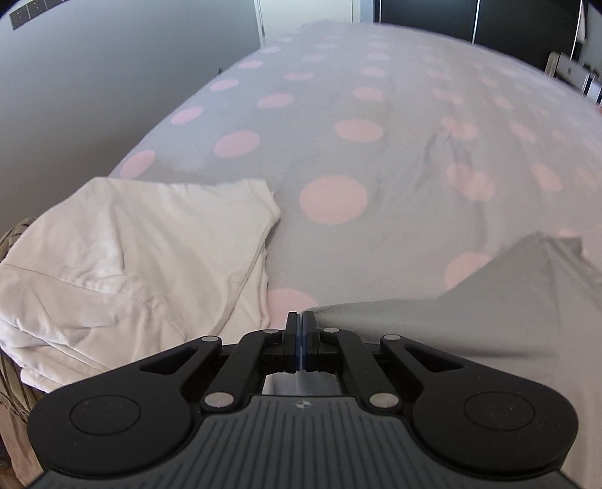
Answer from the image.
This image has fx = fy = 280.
The distance from the camera to the spot at column 470, row 204 is 11.5 inches.
distance from the spot at column 178, row 56 to the spot at column 391, row 83 is roughly 56.3 inches
The estimated depth of the spot at column 119, row 114 from the camera is 41.6 inches.
Seen from the camera, of the spot at column 391, row 83 and the spot at column 131, row 225 the further one is the spot at column 391, row 83.
Relative to the camera, the spot at column 124, row 357 sits at a depth of 5.7 inches.
The depth of the spot at column 509, row 259 is 9.5 inches.
The spot at column 178, row 56 appears at a camera distance of 48.9 inches.
